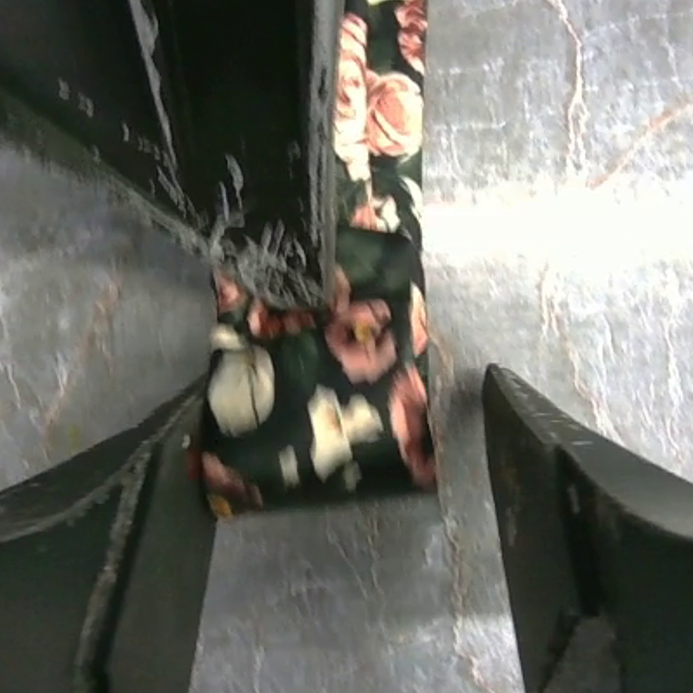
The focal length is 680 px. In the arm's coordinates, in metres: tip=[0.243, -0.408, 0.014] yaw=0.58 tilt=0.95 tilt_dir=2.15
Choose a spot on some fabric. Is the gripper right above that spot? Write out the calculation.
Fabric: at (315, 395)
Going straight down, the gripper lands at: (358, 386)
Offset right in the picture ≈ -0.007 m
Offset up in the picture ≈ 0.000 m
Picture right, in the arm's axes = (cos(yaw), sin(yaw)) = (cos(0.58), sin(0.58)) = (0.836, 0.548)
Picture up, in the arm's axes = (-sin(yaw), cos(yaw)) = (-0.548, 0.836)
Move = offset right · picture right + offset up · picture up = -0.007 · (0.836, 0.548) + 0.000 · (-0.548, 0.836) = (-0.006, -0.004) m
New position = tip + move = (0.243, -0.408) + (-0.006, -0.004) = (0.237, -0.412) m
Length of the move = √((-0.006)² + (-0.004)²) = 0.007 m
Lined up (within 0.02 m)? 0.007 < 0.02, so yes
